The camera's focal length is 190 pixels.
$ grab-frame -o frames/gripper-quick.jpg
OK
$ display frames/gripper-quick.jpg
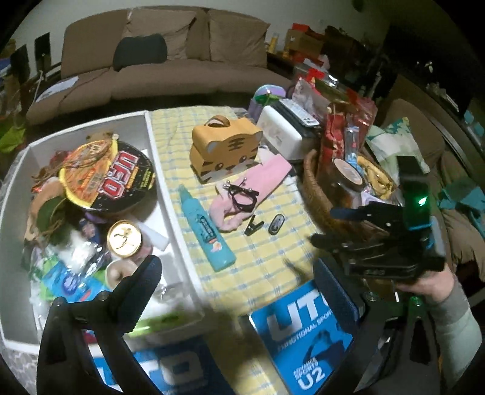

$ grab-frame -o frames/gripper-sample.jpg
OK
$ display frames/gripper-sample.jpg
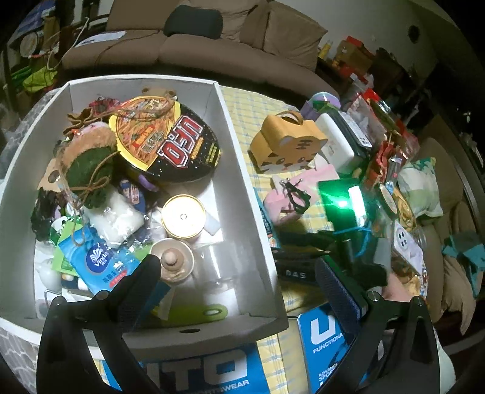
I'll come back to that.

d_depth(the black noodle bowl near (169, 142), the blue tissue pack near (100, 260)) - 8 centimeters
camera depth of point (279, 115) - 31 centimeters
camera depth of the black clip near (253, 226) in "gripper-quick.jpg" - 32 centimeters
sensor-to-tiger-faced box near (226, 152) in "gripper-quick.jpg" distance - 34 centimeters
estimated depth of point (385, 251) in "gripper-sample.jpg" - 14 centimeters
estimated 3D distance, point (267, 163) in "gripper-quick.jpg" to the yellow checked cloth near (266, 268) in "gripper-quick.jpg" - 23 centimeters
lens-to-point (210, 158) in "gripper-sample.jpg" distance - 25 centimeters
